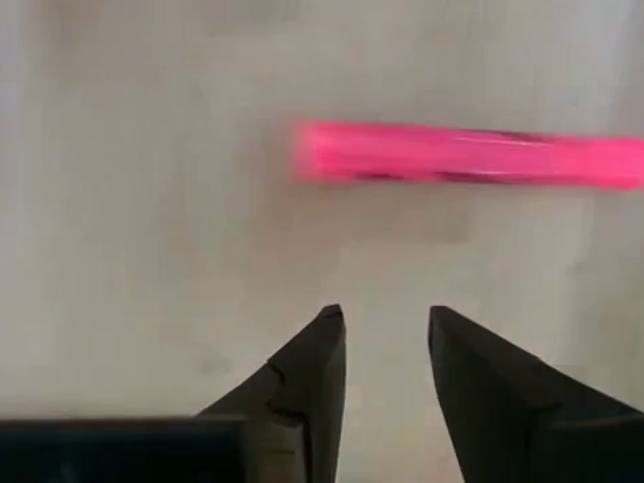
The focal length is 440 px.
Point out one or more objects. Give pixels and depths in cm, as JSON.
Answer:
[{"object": "pink marker", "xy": [474, 153], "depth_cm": 13.9}]

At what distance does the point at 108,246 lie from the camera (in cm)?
14.2

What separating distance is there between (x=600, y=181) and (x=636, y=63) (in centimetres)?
4.1

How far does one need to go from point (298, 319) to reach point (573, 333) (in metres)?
0.10

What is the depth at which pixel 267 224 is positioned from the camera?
144 millimetres

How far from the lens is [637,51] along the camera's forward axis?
142mm

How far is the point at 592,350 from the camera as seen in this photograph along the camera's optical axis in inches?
6.31

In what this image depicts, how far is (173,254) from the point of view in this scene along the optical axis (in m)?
0.14

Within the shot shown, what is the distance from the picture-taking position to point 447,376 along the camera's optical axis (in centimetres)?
9.0

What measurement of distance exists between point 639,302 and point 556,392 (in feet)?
0.42

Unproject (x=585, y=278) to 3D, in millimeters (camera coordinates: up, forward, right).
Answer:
(-14, 155, 97)

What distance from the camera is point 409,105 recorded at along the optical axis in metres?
0.14

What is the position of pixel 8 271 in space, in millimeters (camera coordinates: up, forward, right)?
(-10, 141, -99)

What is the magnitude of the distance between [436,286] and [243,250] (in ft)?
0.22

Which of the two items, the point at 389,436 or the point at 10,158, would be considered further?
the point at 389,436

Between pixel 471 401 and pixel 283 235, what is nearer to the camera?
pixel 471 401

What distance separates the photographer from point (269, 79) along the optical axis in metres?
0.14

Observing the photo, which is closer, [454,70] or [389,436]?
[454,70]
